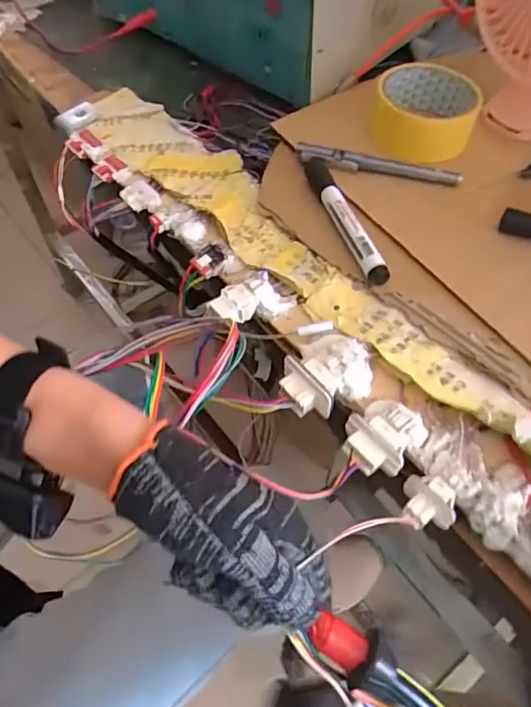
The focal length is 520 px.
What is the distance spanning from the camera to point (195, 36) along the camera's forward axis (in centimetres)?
56.1

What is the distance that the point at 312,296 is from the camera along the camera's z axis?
38.0 cm

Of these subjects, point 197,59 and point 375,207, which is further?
point 197,59

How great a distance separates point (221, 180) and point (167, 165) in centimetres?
5.4

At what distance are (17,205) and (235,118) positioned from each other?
1.262m

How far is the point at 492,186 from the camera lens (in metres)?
0.446

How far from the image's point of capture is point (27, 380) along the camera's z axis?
0.930 ft

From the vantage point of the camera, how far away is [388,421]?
1.038ft

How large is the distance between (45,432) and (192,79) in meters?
0.471

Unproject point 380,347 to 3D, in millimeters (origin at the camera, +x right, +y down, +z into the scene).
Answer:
(78, -4, 352)

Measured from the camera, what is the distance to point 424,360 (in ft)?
1.141

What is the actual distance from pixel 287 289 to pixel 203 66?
34.4 centimetres

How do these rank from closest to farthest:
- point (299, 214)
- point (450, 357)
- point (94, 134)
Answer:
1. point (450, 357)
2. point (299, 214)
3. point (94, 134)

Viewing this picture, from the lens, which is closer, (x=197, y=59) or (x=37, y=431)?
(x=37, y=431)

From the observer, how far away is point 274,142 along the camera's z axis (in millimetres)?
494

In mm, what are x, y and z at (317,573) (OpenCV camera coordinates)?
(28, 117, 275)

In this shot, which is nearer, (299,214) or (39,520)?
(39,520)

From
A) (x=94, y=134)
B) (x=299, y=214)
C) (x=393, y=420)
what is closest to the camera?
(x=393, y=420)

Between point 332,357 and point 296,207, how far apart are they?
156 millimetres

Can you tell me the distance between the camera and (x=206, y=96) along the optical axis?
544mm

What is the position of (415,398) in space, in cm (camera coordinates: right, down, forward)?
(9.8, 3.0, 33.8)

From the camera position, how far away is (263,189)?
445 mm

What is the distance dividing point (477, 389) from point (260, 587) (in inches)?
7.36
